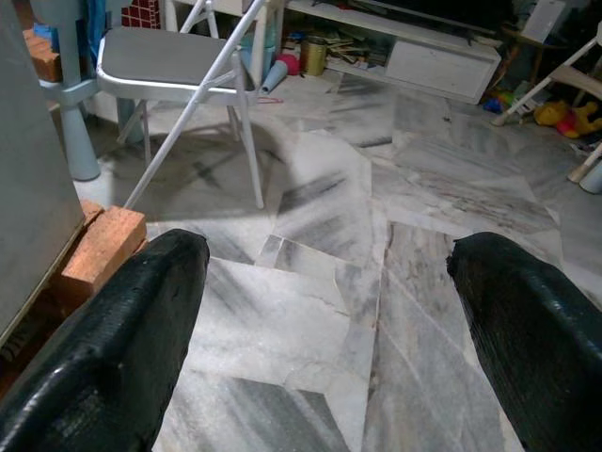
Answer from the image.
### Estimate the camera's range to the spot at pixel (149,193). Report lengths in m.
about 1.165 metres

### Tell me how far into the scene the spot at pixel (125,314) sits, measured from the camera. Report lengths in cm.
about 6.2 centimetres

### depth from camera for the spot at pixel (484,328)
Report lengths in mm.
about 87 millimetres

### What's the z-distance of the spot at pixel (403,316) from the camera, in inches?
about 40.0 inches

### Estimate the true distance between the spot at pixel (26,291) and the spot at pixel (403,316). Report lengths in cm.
about 83.4 centimetres

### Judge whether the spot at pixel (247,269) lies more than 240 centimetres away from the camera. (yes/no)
no

